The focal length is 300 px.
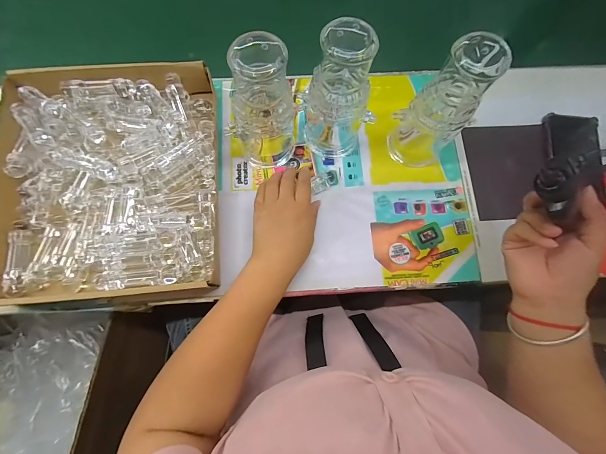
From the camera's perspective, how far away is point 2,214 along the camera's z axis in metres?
0.377

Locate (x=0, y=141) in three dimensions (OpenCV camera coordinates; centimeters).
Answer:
(-38.6, -10.9, 38.4)

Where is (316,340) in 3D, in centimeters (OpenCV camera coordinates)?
(1.7, 15.0, 39.7)

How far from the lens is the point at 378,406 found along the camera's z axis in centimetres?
24.7

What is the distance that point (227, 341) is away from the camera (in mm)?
324

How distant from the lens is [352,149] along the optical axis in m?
0.443

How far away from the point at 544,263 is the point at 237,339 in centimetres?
32.5

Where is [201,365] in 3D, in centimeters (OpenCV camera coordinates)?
(-10.3, 14.1, 30.5)

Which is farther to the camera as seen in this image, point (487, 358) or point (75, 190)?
point (487, 358)

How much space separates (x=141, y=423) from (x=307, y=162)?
13.99 inches

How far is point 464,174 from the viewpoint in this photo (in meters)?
0.437

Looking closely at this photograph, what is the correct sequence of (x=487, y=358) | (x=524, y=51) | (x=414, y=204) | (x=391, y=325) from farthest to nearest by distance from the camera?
(x=524, y=51), (x=487, y=358), (x=391, y=325), (x=414, y=204)

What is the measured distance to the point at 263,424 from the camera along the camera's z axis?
24.5 cm

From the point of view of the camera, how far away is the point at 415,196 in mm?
429

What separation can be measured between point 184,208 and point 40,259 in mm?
186

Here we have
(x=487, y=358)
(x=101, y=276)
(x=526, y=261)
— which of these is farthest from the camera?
(x=487, y=358)

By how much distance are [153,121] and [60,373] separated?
0.438 metres

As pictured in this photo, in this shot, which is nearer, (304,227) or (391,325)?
(304,227)

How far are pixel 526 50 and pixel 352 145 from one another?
81.4cm

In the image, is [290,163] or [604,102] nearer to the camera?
[290,163]

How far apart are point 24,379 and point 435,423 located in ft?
1.961

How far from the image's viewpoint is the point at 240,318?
13.28 inches

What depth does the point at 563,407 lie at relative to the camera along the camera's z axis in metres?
0.309
